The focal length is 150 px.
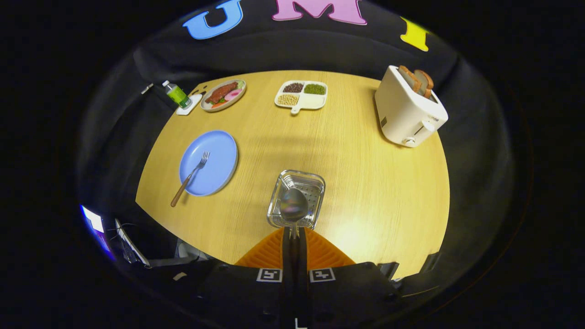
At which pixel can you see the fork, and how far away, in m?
(178, 194), 0.294 m

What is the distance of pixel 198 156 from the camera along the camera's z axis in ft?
1.224

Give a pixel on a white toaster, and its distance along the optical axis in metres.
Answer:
[408, 109], 0.207 metres

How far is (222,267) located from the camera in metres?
0.061

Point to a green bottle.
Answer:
[176,94]

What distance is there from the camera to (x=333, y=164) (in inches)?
12.71

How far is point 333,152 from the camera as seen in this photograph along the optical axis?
1.093 ft

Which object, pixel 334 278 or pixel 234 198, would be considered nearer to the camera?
pixel 334 278

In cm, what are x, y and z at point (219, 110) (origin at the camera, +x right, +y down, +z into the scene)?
(-28.3, -25.2, 45.9)

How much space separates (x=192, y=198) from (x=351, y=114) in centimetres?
52.0

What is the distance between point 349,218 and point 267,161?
233 millimetres

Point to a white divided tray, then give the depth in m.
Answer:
(301,95), 0.405 m

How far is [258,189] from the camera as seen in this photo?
1.064 feet

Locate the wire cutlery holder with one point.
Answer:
(312, 199)

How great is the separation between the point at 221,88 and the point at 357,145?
0.569 m

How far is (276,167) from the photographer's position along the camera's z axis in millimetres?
340

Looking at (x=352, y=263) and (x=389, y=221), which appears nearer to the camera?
(x=352, y=263)

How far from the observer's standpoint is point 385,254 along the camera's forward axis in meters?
0.226

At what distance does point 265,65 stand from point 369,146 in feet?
2.054

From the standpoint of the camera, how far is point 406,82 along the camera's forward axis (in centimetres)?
20.1

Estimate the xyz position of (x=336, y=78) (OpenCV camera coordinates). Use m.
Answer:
(0.150, -0.399, 0.453)

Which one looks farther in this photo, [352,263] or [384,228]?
[384,228]

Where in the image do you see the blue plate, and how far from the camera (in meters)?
(209,162), 0.363 meters
